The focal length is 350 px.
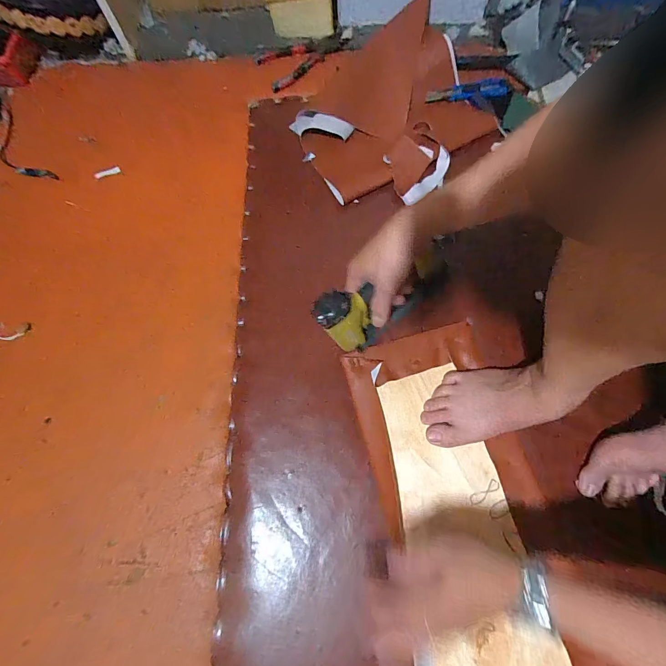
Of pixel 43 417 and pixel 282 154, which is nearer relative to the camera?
pixel 43 417

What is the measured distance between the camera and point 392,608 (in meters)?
0.373

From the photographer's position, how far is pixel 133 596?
0.446 metres

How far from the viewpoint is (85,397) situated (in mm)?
531

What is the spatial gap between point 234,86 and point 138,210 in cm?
31.7

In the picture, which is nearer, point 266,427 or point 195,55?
point 266,427

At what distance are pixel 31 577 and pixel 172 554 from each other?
18.0 centimetres

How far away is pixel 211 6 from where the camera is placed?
28.68 inches

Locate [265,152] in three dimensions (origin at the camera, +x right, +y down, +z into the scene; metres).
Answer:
(-0.129, -0.346, 0.663)

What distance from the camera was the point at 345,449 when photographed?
20.12 inches

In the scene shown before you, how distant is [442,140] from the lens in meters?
0.647

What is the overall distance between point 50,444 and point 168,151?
1.852ft

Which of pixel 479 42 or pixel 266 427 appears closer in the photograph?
pixel 266 427

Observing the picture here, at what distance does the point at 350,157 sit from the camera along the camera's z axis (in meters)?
0.633

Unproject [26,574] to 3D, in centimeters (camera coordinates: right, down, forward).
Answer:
(-39.9, 31.5, 45.0)

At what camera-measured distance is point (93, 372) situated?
0.547 m

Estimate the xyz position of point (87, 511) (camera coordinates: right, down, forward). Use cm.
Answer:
(-33.2, 24.1, 46.7)

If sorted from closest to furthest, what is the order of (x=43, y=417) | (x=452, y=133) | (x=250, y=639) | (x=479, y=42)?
(x=250, y=639), (x=43, y=417), (x=452, y=133), (x=479, y=42)

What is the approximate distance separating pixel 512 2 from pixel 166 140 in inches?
31.08

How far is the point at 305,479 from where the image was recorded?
49.7 centimetres

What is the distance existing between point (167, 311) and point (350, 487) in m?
0.404

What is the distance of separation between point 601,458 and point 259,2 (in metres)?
1.044

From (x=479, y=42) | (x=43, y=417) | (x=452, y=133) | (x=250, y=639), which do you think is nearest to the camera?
(x=250, y=639)
